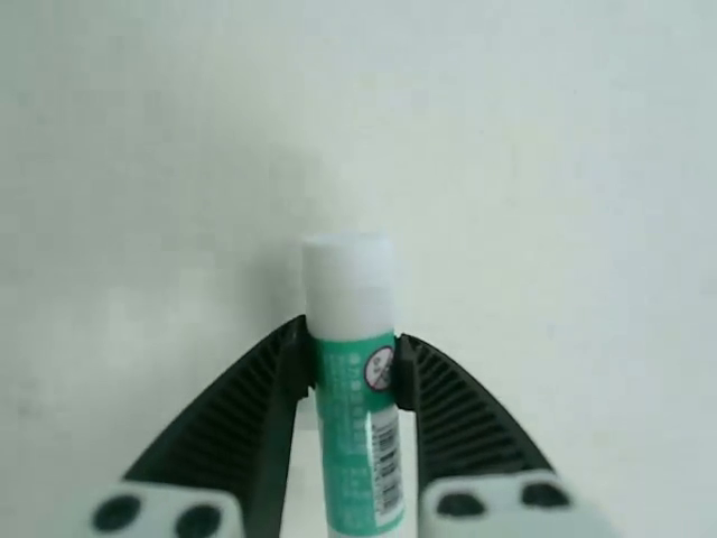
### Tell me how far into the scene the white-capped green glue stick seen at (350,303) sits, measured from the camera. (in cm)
12.2 centimetres

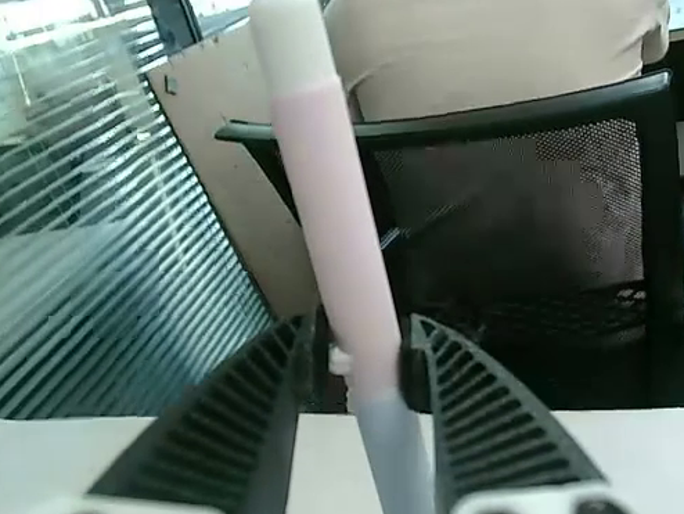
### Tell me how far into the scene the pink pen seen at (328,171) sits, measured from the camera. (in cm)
11.5 centimetres

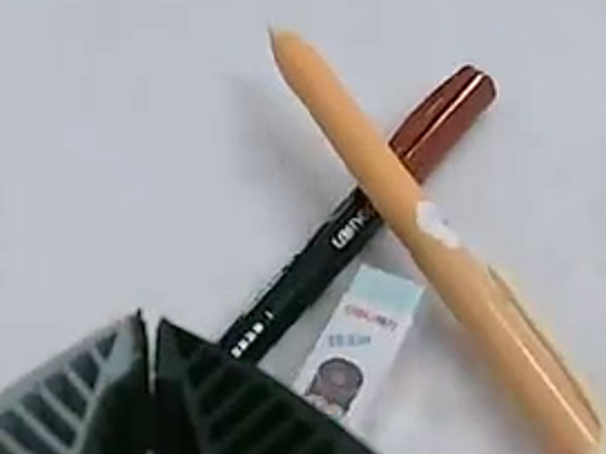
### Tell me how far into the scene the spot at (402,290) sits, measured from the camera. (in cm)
19.6 centimetres

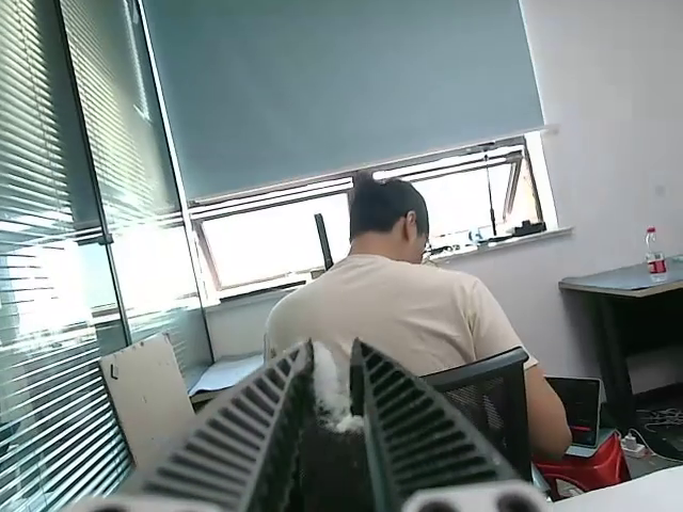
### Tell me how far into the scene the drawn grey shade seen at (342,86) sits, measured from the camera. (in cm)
216.6 centimetres

